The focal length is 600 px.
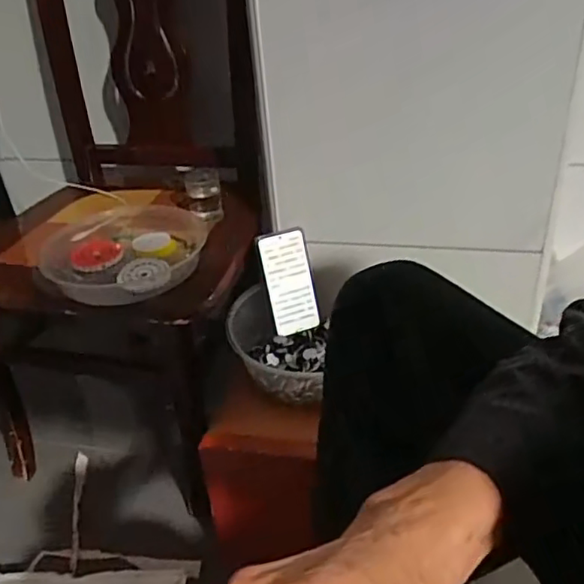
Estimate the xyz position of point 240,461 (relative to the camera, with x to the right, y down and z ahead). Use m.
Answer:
(-0.066, 0.217, 0.778)

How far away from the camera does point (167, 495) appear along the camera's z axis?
102.7 cm

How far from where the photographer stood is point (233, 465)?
0.78 metres

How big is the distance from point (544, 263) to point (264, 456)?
1.562ft

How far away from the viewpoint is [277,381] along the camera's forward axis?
795 mm

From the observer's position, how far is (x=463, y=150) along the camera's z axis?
2.588ft

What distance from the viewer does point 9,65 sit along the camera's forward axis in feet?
2.98

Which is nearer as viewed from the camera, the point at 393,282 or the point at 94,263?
the point at 393,282

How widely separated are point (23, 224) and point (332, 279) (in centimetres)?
60.6

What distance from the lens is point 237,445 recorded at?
2.522 ft

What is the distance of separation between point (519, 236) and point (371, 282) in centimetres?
36.2

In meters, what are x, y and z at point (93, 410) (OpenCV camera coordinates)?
(-0.349, 0.208, 1.061)

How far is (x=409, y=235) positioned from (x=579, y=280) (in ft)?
1.20

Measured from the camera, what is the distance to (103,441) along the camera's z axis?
1.11m

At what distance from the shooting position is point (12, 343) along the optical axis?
2.954 ft

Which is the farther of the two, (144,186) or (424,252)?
(144,186)

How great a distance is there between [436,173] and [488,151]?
2.79 inches

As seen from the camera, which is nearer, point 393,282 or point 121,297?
point 393,282

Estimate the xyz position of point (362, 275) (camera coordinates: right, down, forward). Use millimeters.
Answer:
(68, -16, 580)

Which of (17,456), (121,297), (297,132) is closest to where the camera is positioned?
(121,297)

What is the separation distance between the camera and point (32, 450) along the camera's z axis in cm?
106.4

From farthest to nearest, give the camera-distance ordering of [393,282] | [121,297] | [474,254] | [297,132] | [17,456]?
[17,456] → [297,132] → [474,254] → [121,297] → [393,282]

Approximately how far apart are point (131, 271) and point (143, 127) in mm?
436
